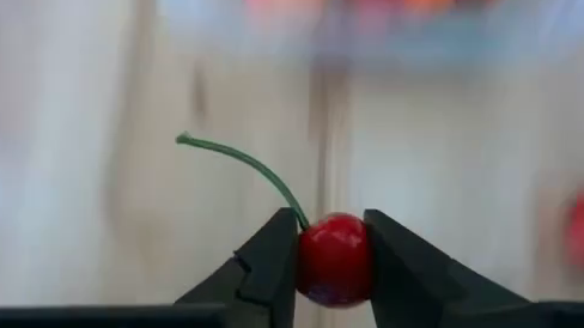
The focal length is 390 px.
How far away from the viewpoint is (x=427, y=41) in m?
0.206

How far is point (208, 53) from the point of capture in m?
0.212

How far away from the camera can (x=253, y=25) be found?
21.4 cm

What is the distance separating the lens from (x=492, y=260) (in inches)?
7.23

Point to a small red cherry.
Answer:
(335, 256)

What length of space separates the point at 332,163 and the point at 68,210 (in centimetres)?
14.1

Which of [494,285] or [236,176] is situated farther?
[236,176]

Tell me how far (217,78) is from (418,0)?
118mm

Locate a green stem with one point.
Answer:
[253,162]

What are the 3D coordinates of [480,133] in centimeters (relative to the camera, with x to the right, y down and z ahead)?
(9.5, -1.5, 19.4)

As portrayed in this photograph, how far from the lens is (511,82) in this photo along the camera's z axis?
198 mm

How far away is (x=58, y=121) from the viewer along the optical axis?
21.2 centimetres

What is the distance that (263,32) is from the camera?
0.697 feet

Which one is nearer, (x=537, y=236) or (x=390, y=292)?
(x=390, y=292)

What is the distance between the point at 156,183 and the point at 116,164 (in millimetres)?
25

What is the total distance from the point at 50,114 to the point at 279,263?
7.80 inches

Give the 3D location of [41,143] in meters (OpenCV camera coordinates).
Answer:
(-0.138, -0.012, 0.211)

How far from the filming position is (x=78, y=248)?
0.659ft
